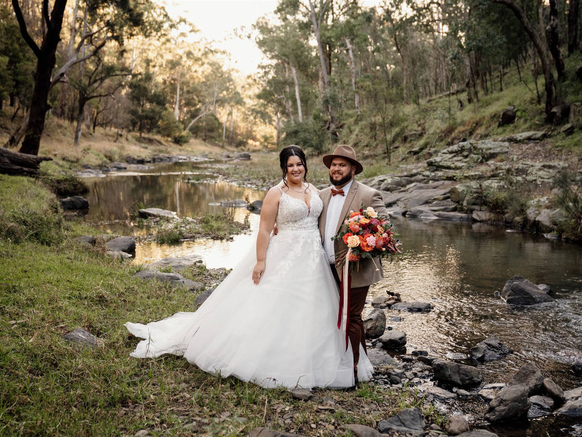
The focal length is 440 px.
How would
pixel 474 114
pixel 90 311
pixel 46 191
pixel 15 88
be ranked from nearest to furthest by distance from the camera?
1. pixel 90 311
2. pixel 46 191
3. pixel 474 114
4. pixel 15 88

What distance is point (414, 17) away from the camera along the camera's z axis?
24031 mm

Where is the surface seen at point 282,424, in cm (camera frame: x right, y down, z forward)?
(-7, 167, 354)

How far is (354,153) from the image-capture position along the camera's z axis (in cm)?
478

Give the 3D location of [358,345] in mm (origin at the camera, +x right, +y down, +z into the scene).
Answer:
(687, 1298, 4421)

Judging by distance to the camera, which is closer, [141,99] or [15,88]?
[15,88]

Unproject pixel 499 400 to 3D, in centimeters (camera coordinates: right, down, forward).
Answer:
(195, 169, 400)

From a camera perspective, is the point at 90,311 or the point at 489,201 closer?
the point at 90,311

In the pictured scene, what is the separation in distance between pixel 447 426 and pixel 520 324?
344 cm

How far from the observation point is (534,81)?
73.1ft

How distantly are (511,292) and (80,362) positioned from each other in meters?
6.63

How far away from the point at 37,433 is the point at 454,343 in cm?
482

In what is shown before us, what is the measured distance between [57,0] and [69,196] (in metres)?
7.66

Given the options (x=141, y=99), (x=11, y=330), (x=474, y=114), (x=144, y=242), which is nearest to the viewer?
(x=11, y=330)

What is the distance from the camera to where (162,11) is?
84.0ft

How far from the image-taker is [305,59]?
4813 cm

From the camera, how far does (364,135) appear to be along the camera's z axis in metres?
32.1

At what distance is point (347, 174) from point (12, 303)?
437 centimetres

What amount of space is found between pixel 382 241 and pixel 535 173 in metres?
14.0

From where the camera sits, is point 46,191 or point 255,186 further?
point 255,186

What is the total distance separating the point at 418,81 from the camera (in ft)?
125

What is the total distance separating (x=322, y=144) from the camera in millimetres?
36681

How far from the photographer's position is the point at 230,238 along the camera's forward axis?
42.0ft
